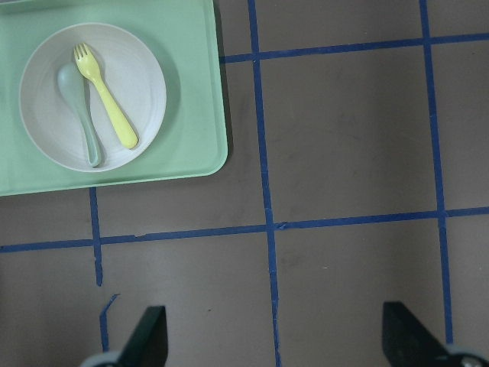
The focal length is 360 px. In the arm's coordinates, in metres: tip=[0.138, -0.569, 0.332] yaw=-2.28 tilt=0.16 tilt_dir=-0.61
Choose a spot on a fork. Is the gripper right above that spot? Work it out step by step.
Fork: at (87, 64)
Going straight down, the gripper lands at: (261, 239)
Gap right in the image ~ -0.230 m
Gap up in the image ~ 0.242 m
Image right, in the arm's axes = (cos(yaw), sin(yaw)) = (cos(-2.28), sin(-2.28)) = (-0.651, -0.759)
Image up, in the arm's axes = (-sin(yaw), cos(yaw)) = (0.759, -0.651)
Move = gap right * image right + gap up * image up = -0.230 * (-0.651, -0.759) + 0.242 * (0.759, -0.651) = (0.333, 0.017) m
Target = tip + move = (0.138, -0.569) + (0.333, 0.017) = (0.471, -0.552) m
Distance to move = sqrt(0.333**2 + 0.017**2) = 0.333 m
Lined up (within 0.02 m)? 0.333 >= 0.02, so no
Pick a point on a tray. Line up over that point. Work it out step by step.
Tray: at (177, 28)
Going straight down, the gripper lands at: (261, 239)
Gap right in the image ~ -0.108 m
Gap up in the image ~ 0.292 m
Image right, in the arm's axes = (cos(yaw), sin(yaw)) = (cos(-2.28), sin(-2.28)) = (-0.651, -0.759)
Image up, in the arm's axes = (-sin(yaw), cos(yaw)) = (0.759, -0.651)
Move = gap right * image right + gap up * image up = -0.108 * (-0.651, -0.759) + 0.292 * (0.759, -0.651) = (0.292, -0.108) m
Target = tip + move = (0.138, -0.569) + (0.292, -0.108) = (0.430, -0.677) m
Distance to move = sqrt(0.292**2 + (-0.108)**2) = 0.311 m
Lined up already (within 0.02 m)? 0.311 >= 0.02, so no
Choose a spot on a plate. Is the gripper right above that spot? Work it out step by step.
Plate: at (130, 66)
Going straight down, the gripper lands at: (261, 239)
Gap right in the image ~ -0.176 m
Gap up in the image ~ 0.242 m
Image right, in the arm's axes = (cos(yaw), sin(yaw)) = (cos(-2.28), sin(-2.28)) = (-0.651, -0.759)
Image up, in the arm's axes = (-sin(yaw), cos(yaw)) = (0.759, -0.651)
Move = gap right * image right + gap up * image up = -0.176 * (-0.651, -0.759) + 0.242 * (0.759, -0.651) = (0.298, -0.024) m
Target = tip + move = (0.138, -0.569) + (0.298, -0.024) = (0.436, -0.593) m
Distance to move = sqrt(0.298**2 + (-0.024)**2) = 0.299 m
Lined up (within 0.02 m)? 0.299 >= 0.02, so no
